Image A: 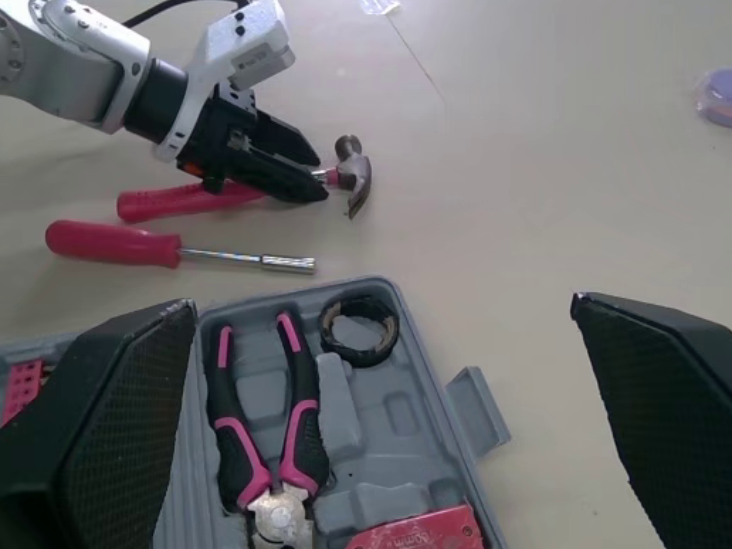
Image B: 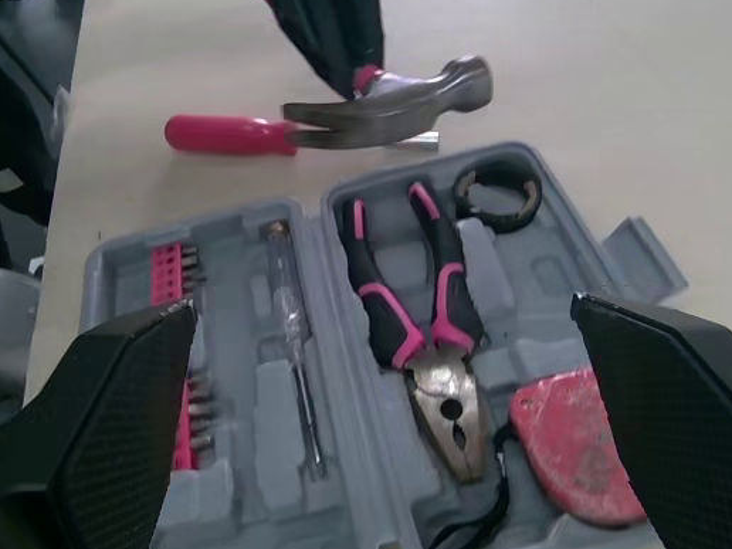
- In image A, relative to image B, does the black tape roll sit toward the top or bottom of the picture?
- bottom
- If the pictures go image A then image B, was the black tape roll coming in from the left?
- yes
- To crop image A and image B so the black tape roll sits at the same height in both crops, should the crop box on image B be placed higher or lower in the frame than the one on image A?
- higher
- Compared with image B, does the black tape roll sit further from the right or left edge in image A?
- right
